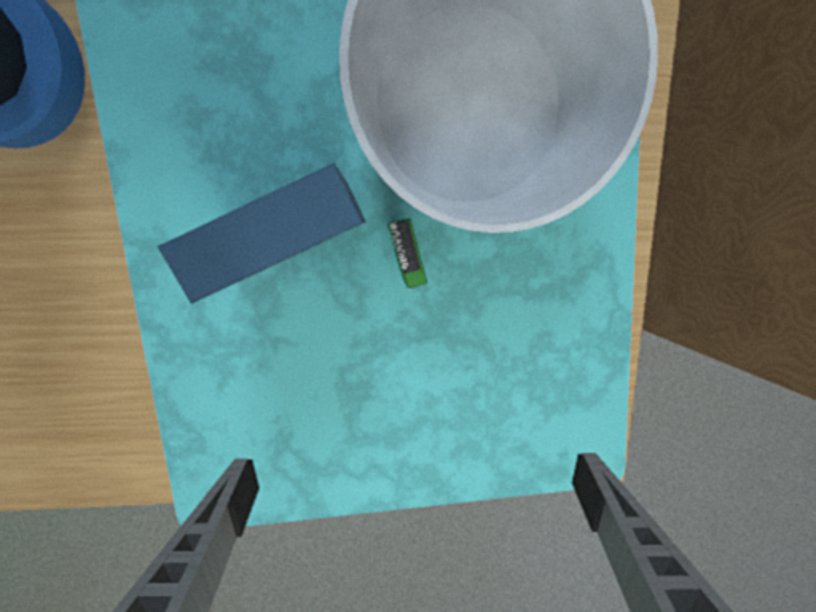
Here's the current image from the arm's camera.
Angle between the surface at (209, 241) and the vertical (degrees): 90
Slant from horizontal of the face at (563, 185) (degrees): 79
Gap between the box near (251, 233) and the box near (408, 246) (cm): 1.3
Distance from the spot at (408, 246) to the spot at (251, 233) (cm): 8.6
